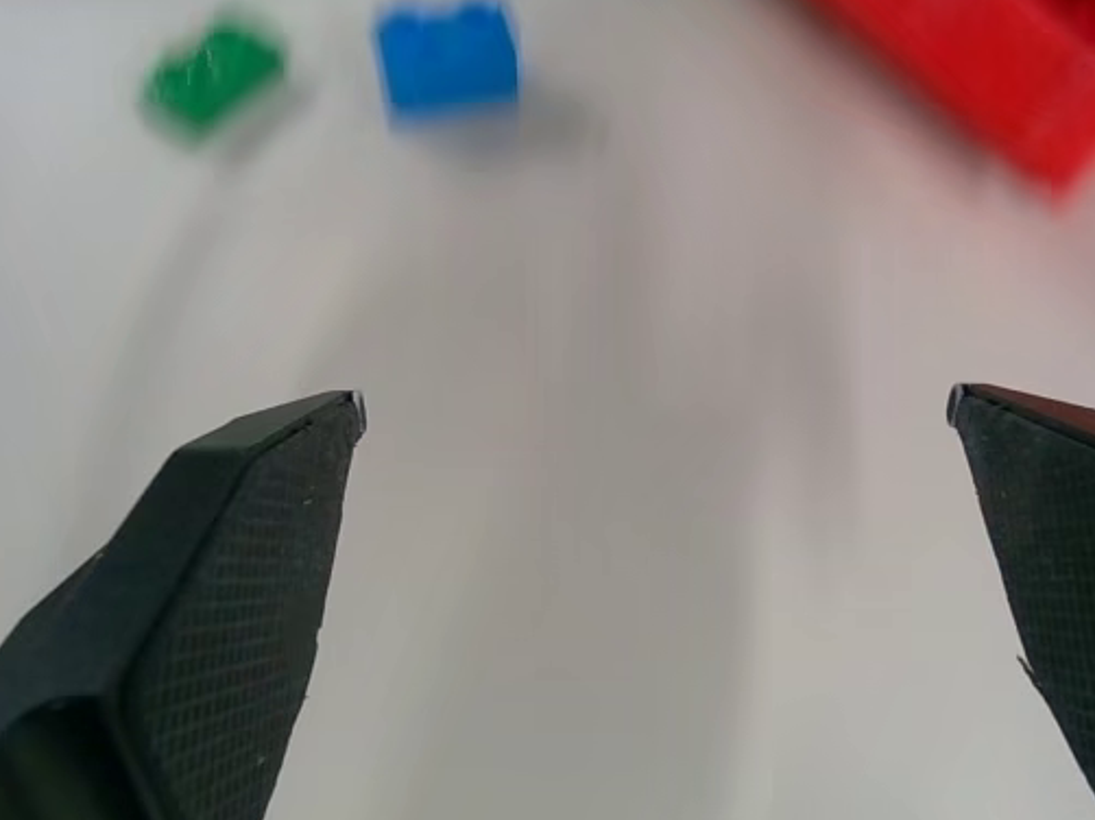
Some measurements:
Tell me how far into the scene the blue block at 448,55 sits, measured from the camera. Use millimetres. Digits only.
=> 202
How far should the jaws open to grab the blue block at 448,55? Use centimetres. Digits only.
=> 3.3
